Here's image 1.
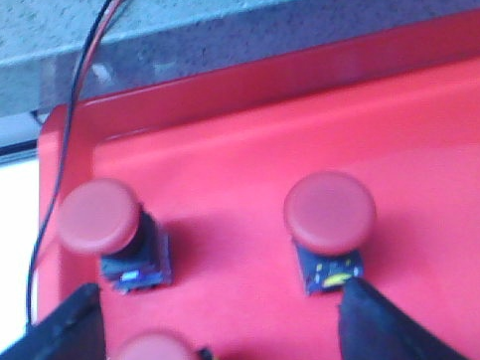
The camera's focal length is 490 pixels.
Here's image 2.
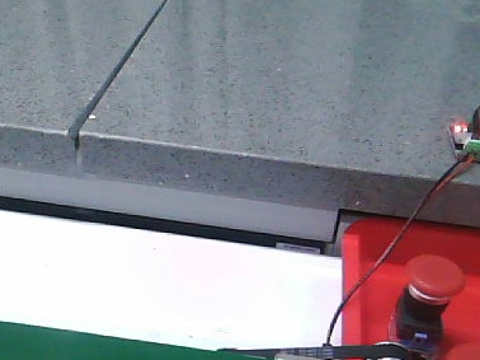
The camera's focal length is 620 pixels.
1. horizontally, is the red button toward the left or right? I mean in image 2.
right
